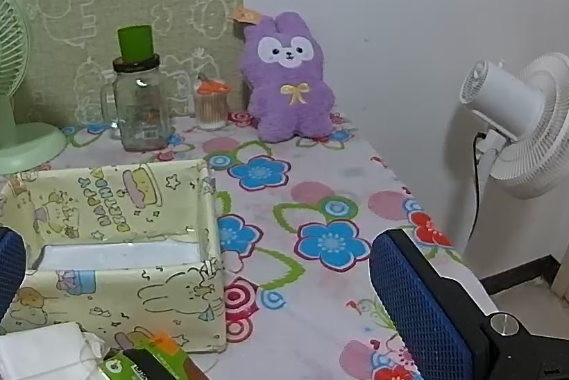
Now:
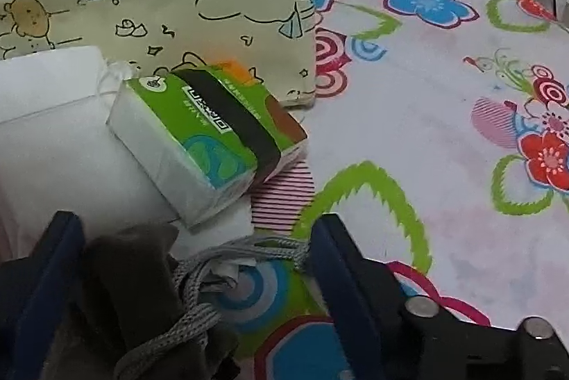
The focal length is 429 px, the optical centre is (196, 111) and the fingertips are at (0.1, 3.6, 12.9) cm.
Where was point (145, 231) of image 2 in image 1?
out of view
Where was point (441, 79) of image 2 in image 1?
[324, 326]
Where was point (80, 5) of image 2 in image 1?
[66, 296]
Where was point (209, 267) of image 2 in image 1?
out of view
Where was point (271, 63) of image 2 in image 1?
[193, 333]
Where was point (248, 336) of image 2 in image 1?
out of view
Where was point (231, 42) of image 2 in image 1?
[166, 322]
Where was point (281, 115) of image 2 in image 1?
[194, 372]
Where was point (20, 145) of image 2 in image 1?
out of view
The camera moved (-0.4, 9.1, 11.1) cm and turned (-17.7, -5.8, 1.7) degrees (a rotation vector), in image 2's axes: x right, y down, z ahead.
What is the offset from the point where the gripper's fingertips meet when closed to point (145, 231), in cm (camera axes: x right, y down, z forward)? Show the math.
Match in image 1: out of view, so can't triangulate
Estimated depth: about 11.6 cm
Right of the camera: about -1.4 cm
Down from the camera: about 3.4 cm
Offset = (right, down, depth) - fingertips = (-1.4, 3.4, 11.6) - (0.1, 3.6, 12.9) = (-1.5, -0.2, -1.3) cm
Would the fingertips close on that exact spot? yes
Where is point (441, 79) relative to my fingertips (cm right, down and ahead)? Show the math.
Match in image 1: (324, 326)
Lens distortion: too large to triangulate
Estimated depth: about 22.6 cm
Right of the camera: about 14.7 cm
Down from the camera: about -1.9 cm
Offset = (right, down, depth) - fingertips = (14.7, -1.9, 22.6) - (0.1, 3.6, 12.9) = (14.6, -5.5, 9.7) cm
Would the fingertips close on that exact spot? no
